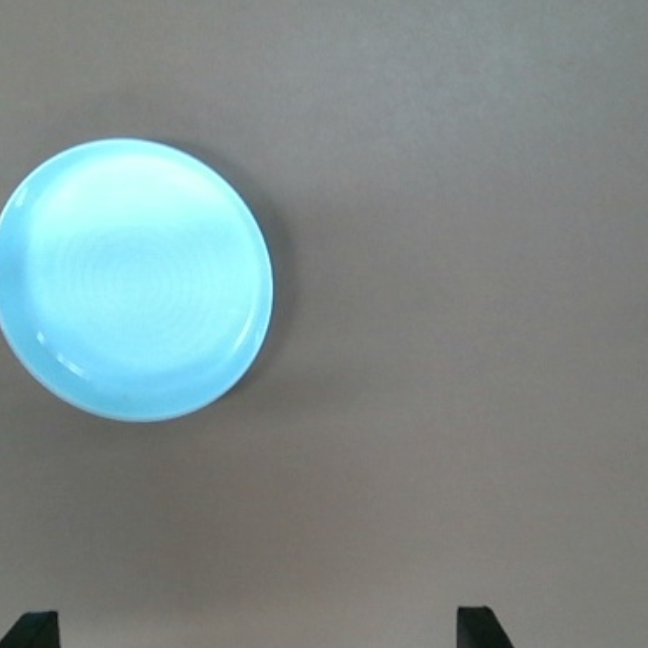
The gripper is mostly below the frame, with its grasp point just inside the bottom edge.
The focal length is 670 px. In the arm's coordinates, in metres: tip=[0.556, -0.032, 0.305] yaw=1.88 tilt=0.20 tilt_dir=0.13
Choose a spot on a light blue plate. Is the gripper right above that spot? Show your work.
Light blue plate: at (131, 268)
Spot straight below the gripper: (297, 323)
Offset right in the image ≈ -0.112 m
Offset up in the image ≈ 0.040 m
Image right, in the arm's axes = (cos(yaw), sin(yaw)) = (cos(1.88), sin(1.88)) = (-0.304, 0.953)
Image up, in the arm's axes = (-sin(yaw), cos(yaw)) = (-0.953, -0.304)
Move = offset right · image right + offset up · image up = -0.112 · (-0.304, 0.953) + 0.040 · (-0.953, -0.304) = (-0.004, -0.119) m
Target = tip + move = (0.556, -0.032) + (-0.004, -0.119) = (0.552, -0.151) m
Length of the move = √((-0.004)² + (-0.119)²) = 0.119 m
Lined up (within 0.02 m)? 0.119 ≥ 0.02, so no
